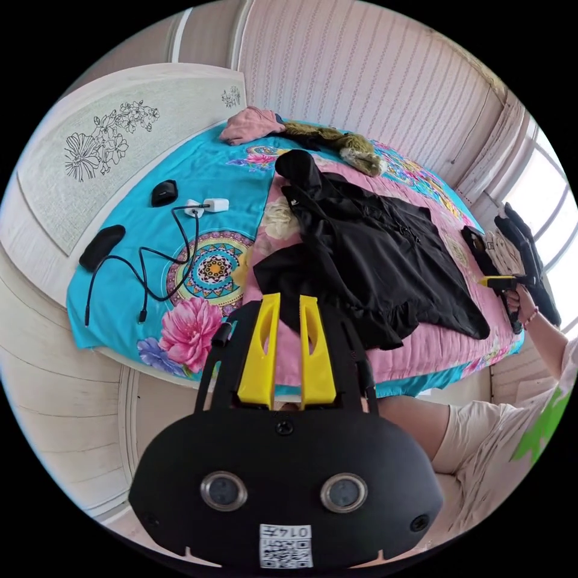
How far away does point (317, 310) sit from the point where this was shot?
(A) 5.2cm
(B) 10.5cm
(B) 10.5cm

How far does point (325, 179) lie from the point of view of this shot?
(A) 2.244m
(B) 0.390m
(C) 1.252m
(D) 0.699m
(B) 0.390m

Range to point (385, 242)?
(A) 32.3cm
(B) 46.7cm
(A) 32.3cm

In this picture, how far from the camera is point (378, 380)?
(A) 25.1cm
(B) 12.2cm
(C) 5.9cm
(A) 25.1cm

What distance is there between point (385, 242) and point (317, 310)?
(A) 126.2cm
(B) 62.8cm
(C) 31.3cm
(C) 31.3cm

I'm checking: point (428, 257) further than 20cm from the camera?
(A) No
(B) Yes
(B) Yes

